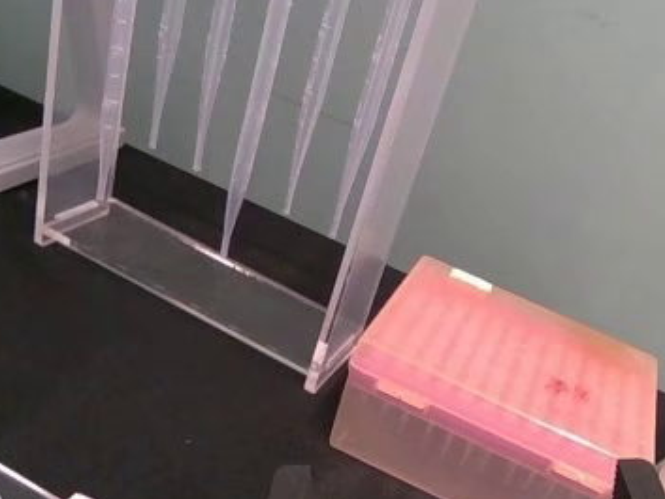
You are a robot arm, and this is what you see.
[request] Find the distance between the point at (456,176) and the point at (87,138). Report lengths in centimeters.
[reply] Somewhere around 40.7 cm.
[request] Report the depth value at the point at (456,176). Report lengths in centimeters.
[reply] About 68.4 cm.
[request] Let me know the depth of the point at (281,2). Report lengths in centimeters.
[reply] Roughly 28.0 cm from the viewpoint.
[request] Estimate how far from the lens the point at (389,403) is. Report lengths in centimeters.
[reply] Its depth is about 27.3 cm.
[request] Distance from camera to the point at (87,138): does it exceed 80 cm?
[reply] No.
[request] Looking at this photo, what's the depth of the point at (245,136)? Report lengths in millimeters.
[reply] Depth: 311 mm.
